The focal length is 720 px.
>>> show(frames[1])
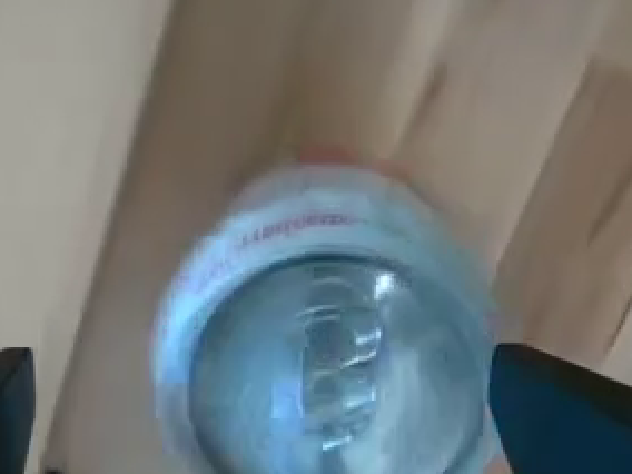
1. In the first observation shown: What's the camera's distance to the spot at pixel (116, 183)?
19.2 centimetres
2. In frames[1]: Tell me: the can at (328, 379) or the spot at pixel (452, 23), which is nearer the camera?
the can at (328, 379)
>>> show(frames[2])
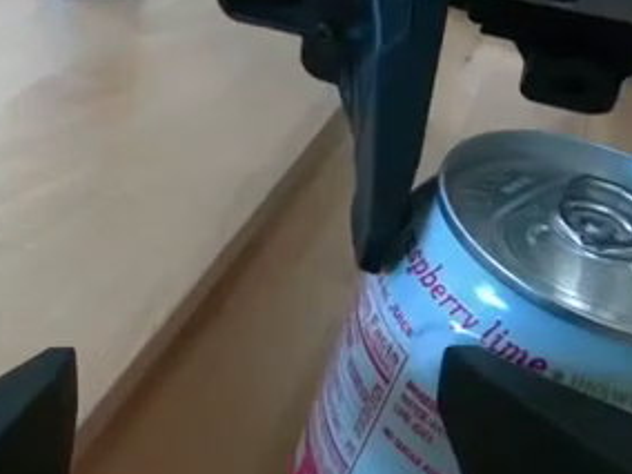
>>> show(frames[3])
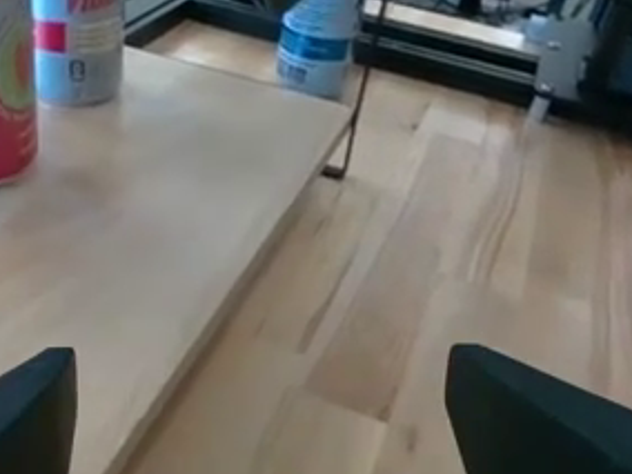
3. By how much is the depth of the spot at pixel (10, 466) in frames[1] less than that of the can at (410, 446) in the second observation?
3.5 centimetres
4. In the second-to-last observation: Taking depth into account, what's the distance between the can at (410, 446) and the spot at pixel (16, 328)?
10.4 centimetres
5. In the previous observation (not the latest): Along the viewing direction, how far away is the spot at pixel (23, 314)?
17.6 centimetres
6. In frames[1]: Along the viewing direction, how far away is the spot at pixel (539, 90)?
23.3 centimetres
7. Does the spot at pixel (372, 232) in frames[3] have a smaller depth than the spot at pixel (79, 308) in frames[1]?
no
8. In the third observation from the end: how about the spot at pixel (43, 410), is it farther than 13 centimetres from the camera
yes
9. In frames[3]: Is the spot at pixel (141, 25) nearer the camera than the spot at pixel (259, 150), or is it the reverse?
the spot at pixel (259, 150)
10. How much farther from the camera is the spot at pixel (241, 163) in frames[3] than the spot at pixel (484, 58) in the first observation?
13.6 centimetres
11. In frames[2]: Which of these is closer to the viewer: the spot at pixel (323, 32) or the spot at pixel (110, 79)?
the spot at pixel (323, 32)
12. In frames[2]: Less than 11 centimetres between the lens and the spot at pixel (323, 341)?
no
